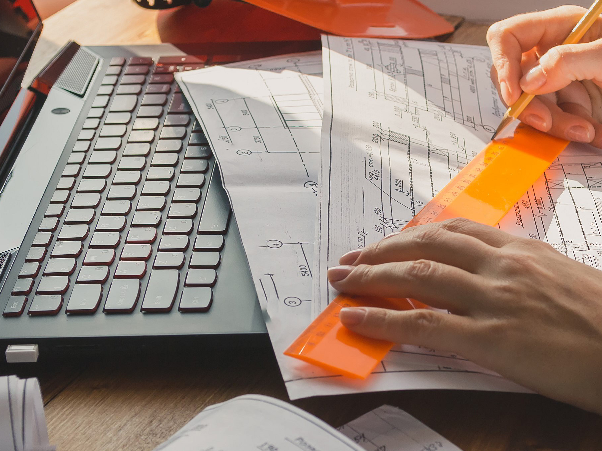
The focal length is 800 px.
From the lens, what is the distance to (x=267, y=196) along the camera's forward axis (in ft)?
1.85

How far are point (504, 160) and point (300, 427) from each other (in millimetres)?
319

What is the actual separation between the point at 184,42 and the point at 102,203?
1.12 ft

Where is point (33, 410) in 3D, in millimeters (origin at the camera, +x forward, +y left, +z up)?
(392, 124, -86)

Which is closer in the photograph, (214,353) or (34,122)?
(214,353)

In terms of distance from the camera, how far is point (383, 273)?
18.0 inches

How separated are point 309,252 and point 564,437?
0.63 ft

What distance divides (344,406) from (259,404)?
6cm

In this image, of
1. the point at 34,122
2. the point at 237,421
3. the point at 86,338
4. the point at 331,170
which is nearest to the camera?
the point at 237,421

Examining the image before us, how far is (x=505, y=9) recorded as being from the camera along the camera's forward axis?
1.06 m

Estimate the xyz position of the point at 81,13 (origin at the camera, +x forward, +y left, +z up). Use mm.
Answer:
(972, 258, 252)

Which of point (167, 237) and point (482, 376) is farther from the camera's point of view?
point (167, 237)

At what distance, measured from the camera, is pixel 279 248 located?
0.51m

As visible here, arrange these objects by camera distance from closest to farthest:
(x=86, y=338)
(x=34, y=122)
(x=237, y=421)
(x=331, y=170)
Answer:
(x=237, y=421)
(x=86, y=338)
(x=331, y=170)
(x=34, y=122)

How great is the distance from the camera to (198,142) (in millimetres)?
650

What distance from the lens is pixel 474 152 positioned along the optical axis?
628 millimetres

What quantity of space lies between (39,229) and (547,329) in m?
0.34

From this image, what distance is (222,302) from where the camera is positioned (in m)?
0.48

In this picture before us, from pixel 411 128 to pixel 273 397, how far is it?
11.4 inches

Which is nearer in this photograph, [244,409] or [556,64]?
[244,409]

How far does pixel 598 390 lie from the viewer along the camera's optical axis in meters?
0.40

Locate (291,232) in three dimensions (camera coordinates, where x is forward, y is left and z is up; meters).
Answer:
(0.53, 0.01, 0.00)

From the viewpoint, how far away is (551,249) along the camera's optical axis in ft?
1.52
